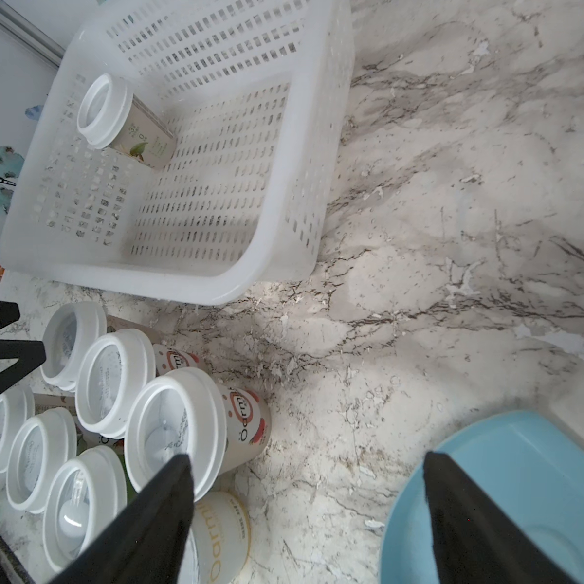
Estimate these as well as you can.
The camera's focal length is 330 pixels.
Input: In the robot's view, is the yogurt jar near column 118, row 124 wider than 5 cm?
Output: yes
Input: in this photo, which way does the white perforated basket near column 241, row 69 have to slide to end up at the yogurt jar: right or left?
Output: left
